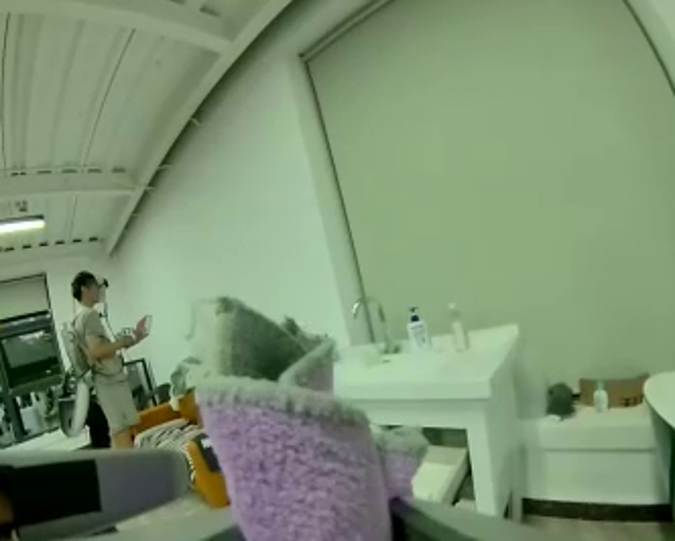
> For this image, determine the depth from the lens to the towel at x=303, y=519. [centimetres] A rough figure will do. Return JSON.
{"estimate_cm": 6}
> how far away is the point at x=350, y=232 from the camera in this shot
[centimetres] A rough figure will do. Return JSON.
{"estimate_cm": 164}
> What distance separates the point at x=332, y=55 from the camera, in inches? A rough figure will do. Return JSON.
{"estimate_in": 65}
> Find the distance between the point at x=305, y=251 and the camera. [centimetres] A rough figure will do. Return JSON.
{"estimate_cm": 159}
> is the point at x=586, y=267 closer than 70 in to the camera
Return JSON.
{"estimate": true}
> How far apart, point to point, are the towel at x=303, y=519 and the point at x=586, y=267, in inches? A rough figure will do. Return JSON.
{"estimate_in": 52}
